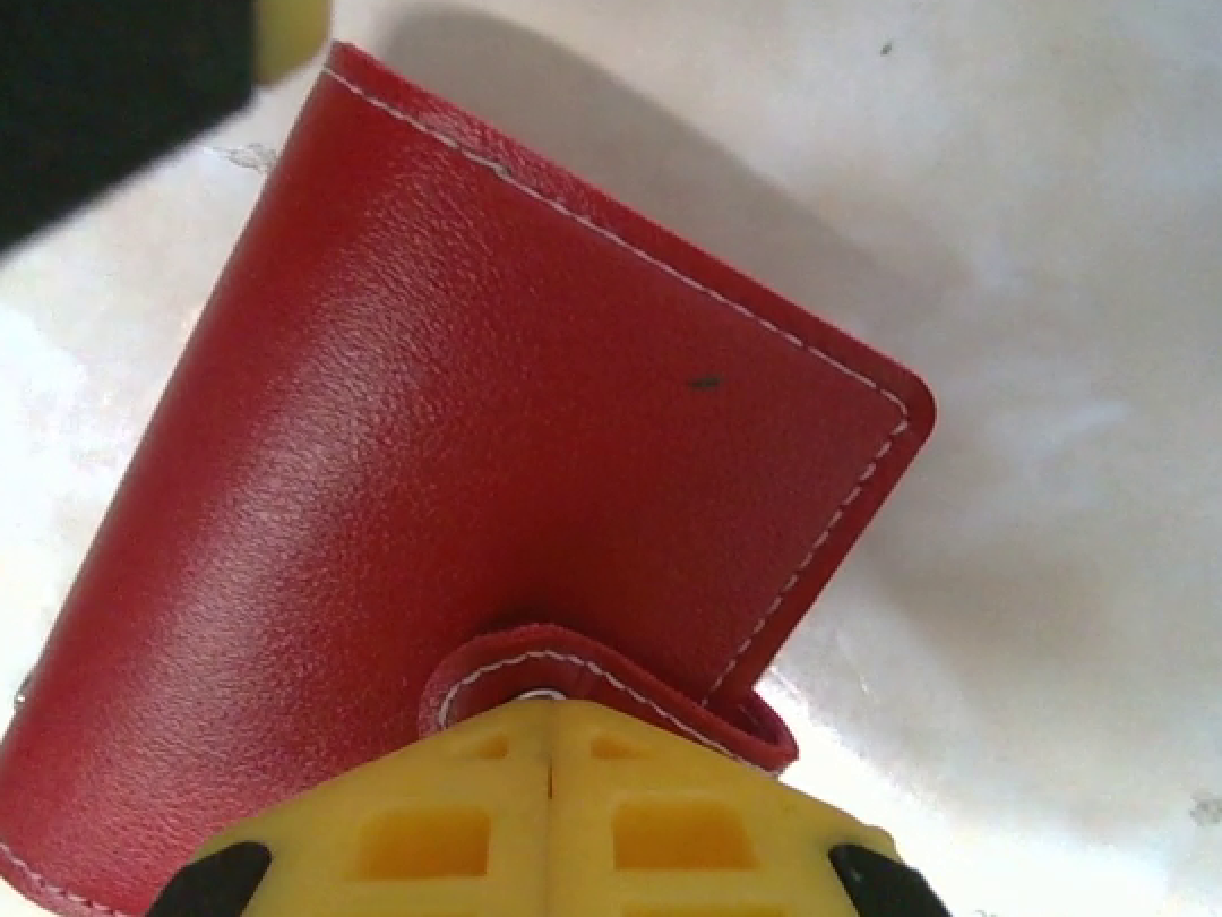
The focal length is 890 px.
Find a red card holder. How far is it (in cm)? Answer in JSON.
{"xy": [485, 447], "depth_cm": 9.1}
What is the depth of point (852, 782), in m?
0.116
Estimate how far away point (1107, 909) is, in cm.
11.7
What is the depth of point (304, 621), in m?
0.096
